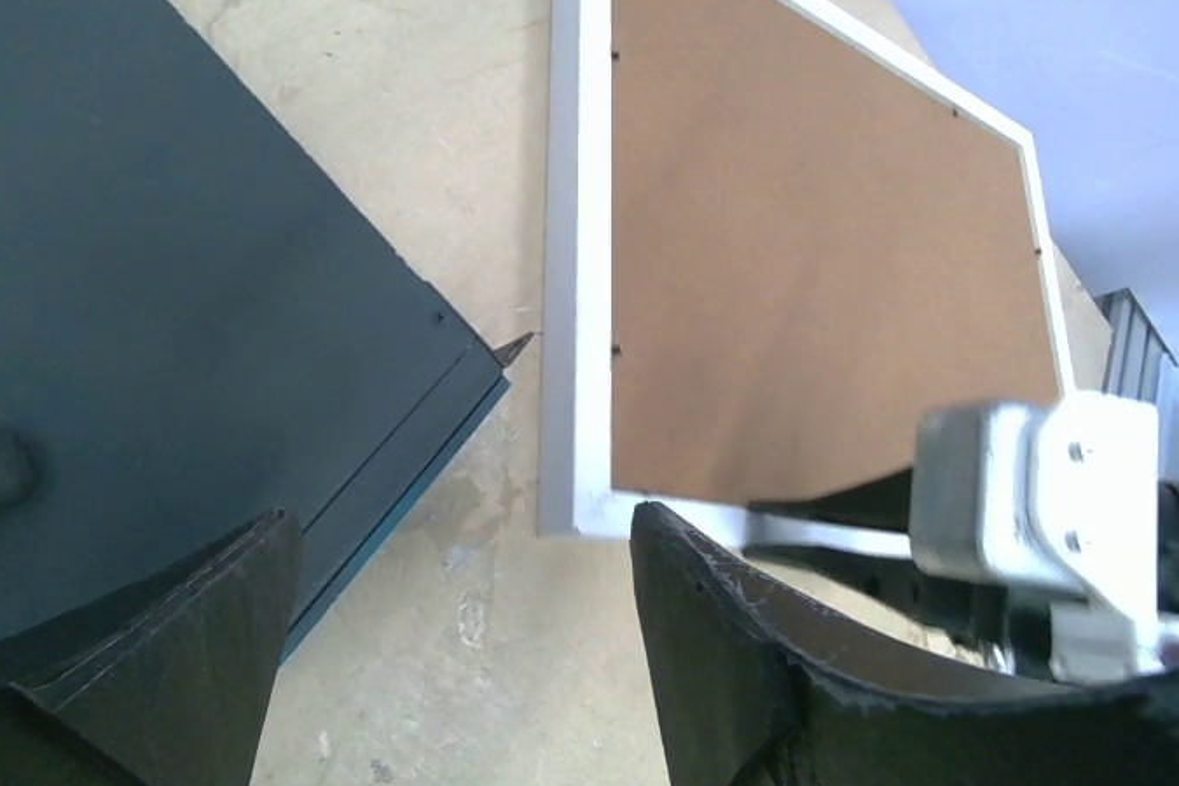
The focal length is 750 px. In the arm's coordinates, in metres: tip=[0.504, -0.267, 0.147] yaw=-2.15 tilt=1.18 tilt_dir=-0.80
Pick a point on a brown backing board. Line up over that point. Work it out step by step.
Brown backing board: at (830, 297)
Spot straight below the gripper: (337, 552)
Offset right in the picture ≈ 0.271 m
Offset up in the picture ≈ 0.150 m
Picture right, in the arm's axes = (cos(yaw), sin(yaw)) = (cos(-2.15), sin(-2.15)) = (-0.547, -0.837)
Picture up, in the arm's axes = (-sin(yaw), cos(yaw)) = (0.837, -0.547)
Move = offset right · picture right + offset up · picture up = 0.271 · (-0.547, -0.837) + 0.150 · (0.837, -0.547) = (-0.023, -0.309) m
New position = tip + move = (0.504, -0.267) + (-0.023, -0.309) = (0.481, -0.576) m
Distance to move = √((-0.023)² + (-0.309)²) = 0.310 m
Lined up to begin with (within 0.02 m)? 0.310 ≥ 0.02, so no
